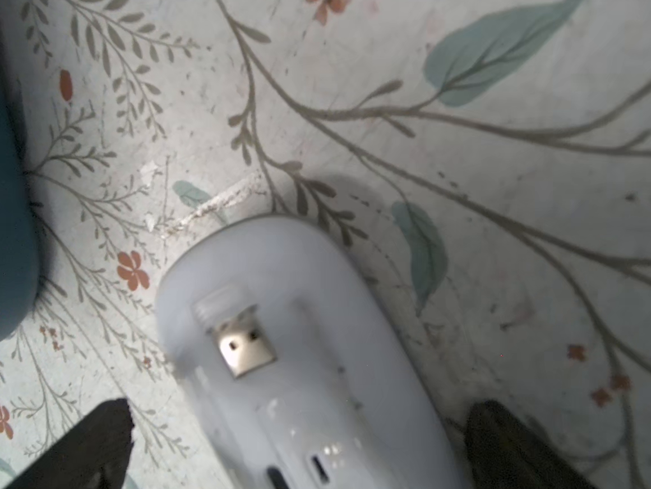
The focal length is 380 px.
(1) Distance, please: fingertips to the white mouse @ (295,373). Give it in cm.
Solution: 1.7 cm.
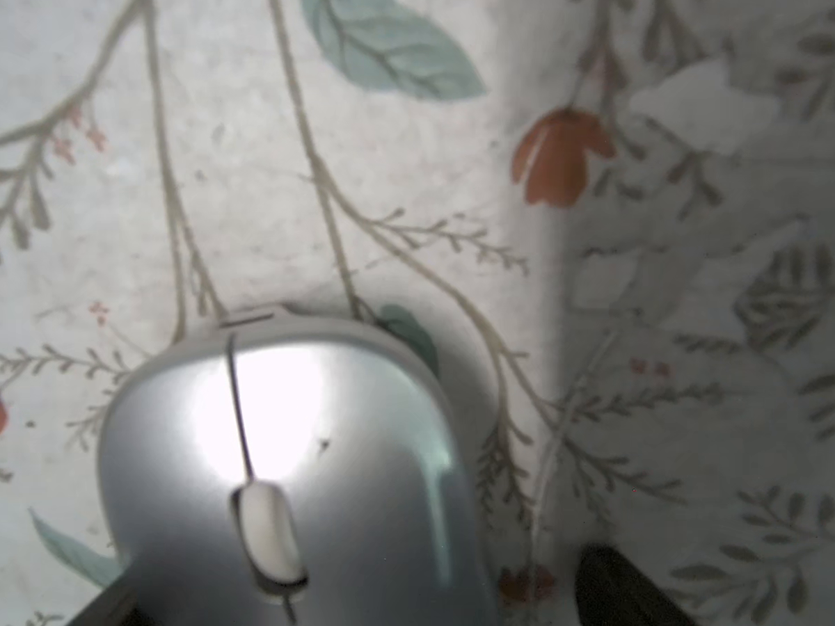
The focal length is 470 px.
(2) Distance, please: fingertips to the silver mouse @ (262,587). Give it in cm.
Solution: 3.2 cm.
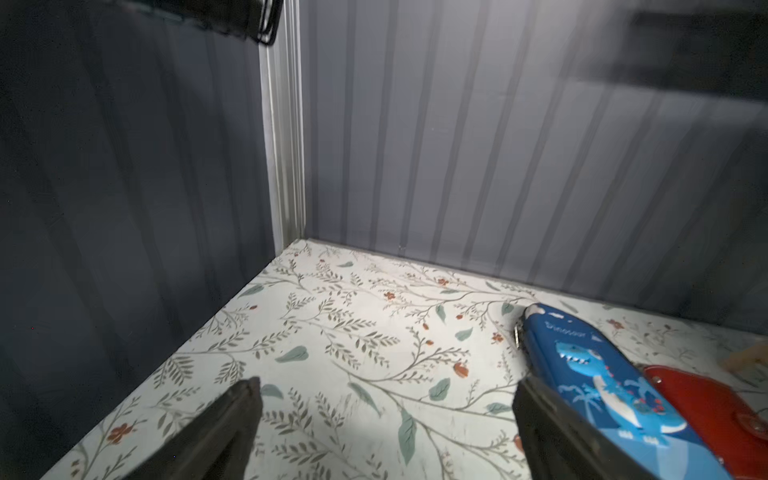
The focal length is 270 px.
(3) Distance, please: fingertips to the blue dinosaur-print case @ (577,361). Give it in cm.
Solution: 25.2 cm.
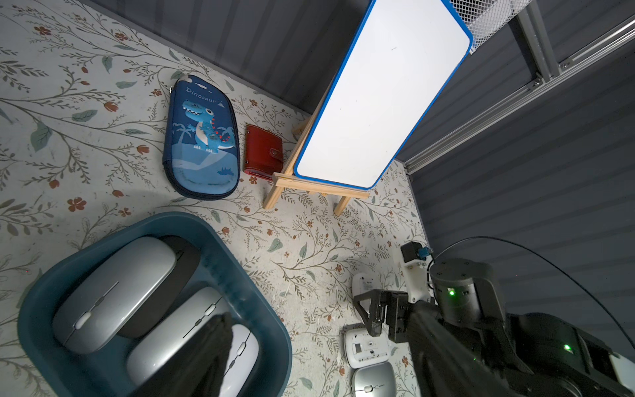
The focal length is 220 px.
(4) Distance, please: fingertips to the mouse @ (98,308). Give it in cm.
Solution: 24.4 cm.
